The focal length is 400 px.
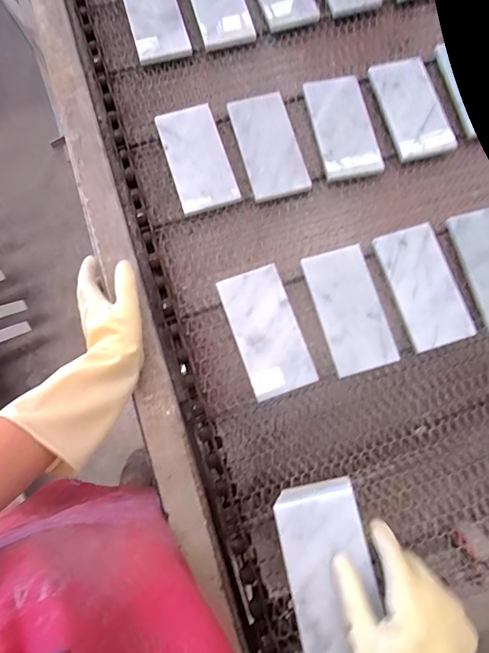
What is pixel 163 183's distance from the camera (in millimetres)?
566

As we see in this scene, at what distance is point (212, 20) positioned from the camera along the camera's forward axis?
2.040ft

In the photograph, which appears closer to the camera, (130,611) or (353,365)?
(130,611)

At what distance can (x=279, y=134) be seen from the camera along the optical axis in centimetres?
56.4

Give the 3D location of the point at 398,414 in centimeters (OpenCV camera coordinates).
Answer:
(19.1, 11.0, 49.2)

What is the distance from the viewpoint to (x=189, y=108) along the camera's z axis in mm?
578

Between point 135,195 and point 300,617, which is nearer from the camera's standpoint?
point 300,617

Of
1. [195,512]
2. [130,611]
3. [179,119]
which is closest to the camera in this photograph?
[130,611]

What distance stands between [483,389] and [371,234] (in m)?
0.249

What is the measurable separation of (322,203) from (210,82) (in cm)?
26.6

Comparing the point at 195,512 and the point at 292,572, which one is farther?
the point at 195,512

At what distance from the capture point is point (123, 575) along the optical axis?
12.69 inches

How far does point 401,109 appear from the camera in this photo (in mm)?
579

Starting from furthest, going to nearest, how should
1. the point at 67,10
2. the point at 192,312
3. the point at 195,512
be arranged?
the point at 67,10
the point at 192,312
the point at 195,512

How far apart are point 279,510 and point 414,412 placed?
21.6 centimetres

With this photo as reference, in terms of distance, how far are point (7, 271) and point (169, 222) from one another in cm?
118.5

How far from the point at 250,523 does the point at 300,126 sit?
1.808 feet

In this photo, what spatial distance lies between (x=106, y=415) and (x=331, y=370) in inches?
10.75

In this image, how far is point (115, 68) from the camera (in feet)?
2.007

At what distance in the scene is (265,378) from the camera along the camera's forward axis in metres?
0.487

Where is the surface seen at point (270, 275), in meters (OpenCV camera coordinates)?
(0.033, -0.064, 0.503)

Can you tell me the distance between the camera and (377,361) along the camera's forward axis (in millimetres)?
490

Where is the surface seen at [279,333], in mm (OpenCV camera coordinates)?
(43, 9, 494)
